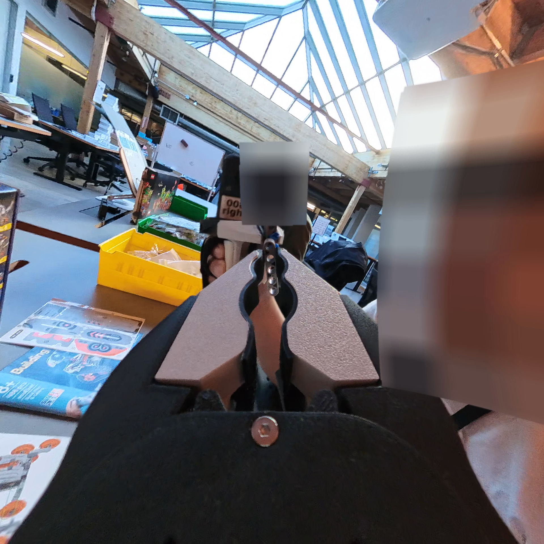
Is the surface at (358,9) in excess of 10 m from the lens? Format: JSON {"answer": false}
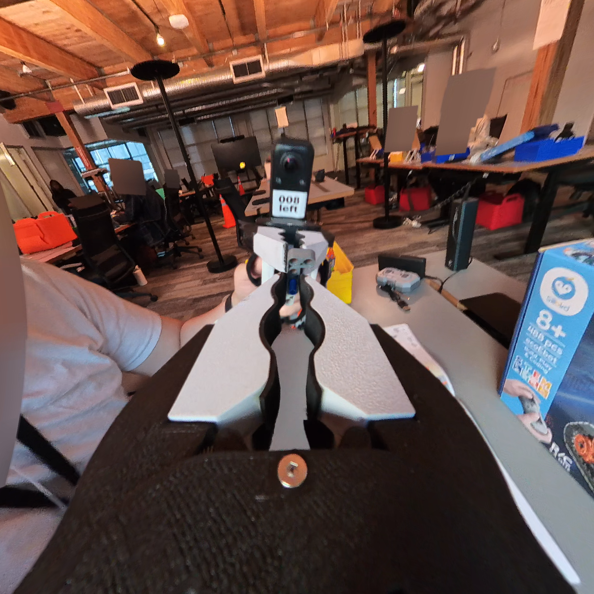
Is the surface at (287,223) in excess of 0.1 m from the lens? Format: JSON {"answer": true}
